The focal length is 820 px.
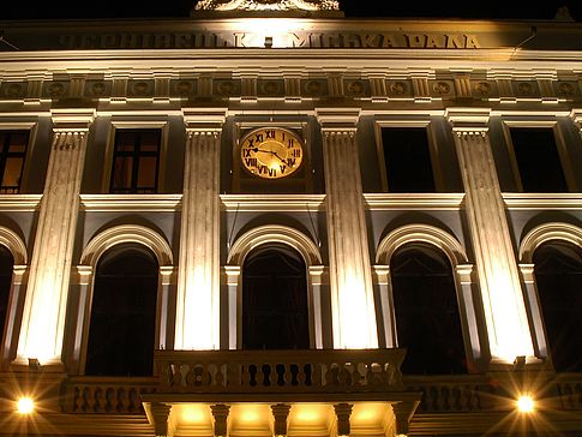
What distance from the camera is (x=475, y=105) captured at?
2253 centimetres

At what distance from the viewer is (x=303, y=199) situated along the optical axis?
2053cm

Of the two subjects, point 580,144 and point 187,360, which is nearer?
point 187,360

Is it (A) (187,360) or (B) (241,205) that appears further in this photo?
(B) (241,205)

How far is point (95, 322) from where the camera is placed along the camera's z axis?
62.0 feet

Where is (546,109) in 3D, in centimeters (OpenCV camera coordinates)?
(688, -292, 2279)

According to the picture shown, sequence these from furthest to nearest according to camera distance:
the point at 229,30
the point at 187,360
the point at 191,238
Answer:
the point at 229,30, the point at 191,238, the point at 187,360

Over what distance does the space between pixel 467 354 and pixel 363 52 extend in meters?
8.96

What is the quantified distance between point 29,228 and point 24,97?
14.0 ft

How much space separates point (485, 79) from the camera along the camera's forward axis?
2325 cm

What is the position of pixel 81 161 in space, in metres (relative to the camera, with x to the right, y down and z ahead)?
(-5.39, -1.47, 20.90)

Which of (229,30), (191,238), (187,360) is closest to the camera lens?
(187,360)

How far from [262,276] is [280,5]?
363 inches

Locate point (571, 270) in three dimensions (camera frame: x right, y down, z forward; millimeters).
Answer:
(6842, 1281, 20581)

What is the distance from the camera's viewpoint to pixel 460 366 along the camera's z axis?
18.6 m

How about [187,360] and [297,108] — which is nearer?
[187,360]

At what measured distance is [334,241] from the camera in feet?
64.8

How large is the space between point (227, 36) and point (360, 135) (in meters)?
5.03

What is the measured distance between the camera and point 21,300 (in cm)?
1890

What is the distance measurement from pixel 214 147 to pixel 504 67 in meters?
8.43

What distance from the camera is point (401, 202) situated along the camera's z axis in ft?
68.3

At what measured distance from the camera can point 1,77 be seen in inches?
885

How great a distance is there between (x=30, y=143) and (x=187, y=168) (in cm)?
438
